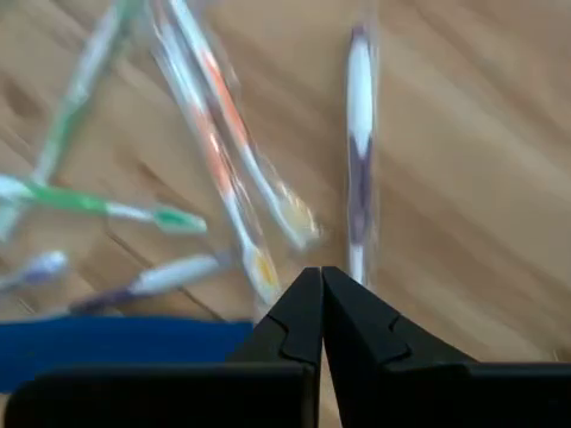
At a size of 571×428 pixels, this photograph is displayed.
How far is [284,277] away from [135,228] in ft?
0.324

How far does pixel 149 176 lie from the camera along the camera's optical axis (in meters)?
0.236

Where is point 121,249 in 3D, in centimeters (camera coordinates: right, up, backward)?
(-10.3, -2.2, -24.3)

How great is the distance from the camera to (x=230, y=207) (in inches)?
8.84

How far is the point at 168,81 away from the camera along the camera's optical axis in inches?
8.98

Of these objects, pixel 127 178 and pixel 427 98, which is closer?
pixel 427 98

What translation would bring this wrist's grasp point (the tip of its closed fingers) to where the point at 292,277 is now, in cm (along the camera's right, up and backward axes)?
(-0.8, -1.7, -11.0)

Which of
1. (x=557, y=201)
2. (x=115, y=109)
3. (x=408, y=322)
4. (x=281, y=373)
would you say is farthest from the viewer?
(x=115, y=109)

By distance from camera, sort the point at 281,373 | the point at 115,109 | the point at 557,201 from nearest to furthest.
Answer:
the point at 281,373 < the point at 557,201 < the point at 115,109

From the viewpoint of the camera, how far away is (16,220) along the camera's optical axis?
0.843 ft

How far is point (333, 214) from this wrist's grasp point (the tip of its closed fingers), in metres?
0.109

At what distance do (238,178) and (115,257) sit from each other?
9.6 cm

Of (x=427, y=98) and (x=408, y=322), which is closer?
(x=408, y=322)

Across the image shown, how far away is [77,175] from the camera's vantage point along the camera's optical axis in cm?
24.5

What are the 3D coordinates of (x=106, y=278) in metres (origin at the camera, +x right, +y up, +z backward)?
(-0.114, -0.041, -0.246)

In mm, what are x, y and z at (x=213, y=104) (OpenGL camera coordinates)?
(-41, 63, -221)

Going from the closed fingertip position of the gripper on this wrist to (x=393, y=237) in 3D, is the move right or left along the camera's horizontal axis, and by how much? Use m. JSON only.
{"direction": "right", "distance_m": 0.047}

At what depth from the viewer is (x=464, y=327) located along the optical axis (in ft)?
0.669

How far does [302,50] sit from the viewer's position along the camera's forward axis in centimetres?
21.3

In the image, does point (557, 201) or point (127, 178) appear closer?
point (557, 201)

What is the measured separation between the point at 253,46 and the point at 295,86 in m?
0.033

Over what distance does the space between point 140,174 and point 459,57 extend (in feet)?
0.627

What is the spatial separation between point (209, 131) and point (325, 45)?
80 millimetres

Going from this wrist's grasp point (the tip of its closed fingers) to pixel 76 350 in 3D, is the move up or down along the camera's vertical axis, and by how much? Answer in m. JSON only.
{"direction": "down", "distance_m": 0.065}

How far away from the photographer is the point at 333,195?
0.214 m

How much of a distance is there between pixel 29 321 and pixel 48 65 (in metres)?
0.163

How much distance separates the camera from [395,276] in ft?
0.688
